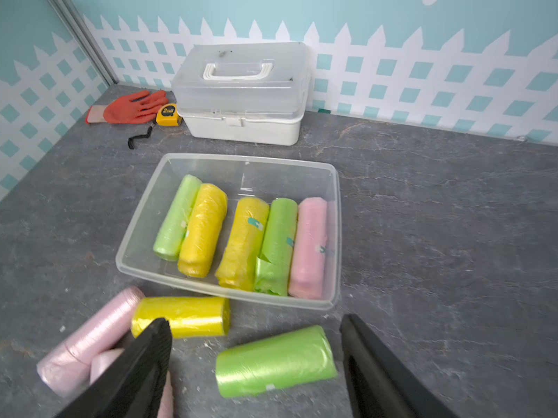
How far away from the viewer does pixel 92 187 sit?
476 millimetres

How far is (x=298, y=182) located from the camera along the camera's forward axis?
15.90 inches

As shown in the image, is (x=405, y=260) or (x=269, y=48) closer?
(x=405, y=260)

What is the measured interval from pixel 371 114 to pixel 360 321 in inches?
22.58

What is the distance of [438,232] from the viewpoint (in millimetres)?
413

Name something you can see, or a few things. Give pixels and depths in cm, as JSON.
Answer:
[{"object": "table", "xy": [449, 253], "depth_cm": 39.6}, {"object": "loose yellow roll", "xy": [183, 317], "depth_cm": 30.7}, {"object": "loose green roll", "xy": [276, 362], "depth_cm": 29.0}, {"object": "stored yellow rolls", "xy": [203, 232], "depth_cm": 36.8}, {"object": "storage box", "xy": [244, 159], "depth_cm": 38.6}]

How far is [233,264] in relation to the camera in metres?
0.33

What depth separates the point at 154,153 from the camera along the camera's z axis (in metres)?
0.52

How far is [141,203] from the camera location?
13.58 inches

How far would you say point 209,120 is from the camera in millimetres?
482

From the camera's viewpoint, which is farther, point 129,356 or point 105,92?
point 105,92

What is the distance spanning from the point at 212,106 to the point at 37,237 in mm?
431

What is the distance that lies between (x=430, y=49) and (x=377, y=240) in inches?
13.53

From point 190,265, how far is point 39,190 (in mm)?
448

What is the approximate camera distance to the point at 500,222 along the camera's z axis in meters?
0.42

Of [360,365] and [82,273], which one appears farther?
[82,273]

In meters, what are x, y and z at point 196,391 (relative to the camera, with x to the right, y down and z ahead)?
(-0.111, 0.227, 0.308)

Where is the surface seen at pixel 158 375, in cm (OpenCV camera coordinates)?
(-4.4, 5.6, 8.2)
